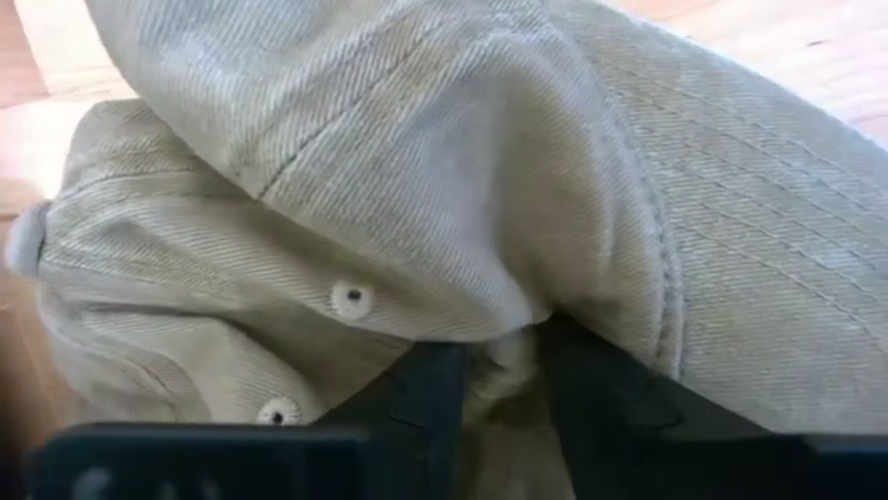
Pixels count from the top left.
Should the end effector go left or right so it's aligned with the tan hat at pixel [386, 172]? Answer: Left for the tan hat at pixel [386, 172].
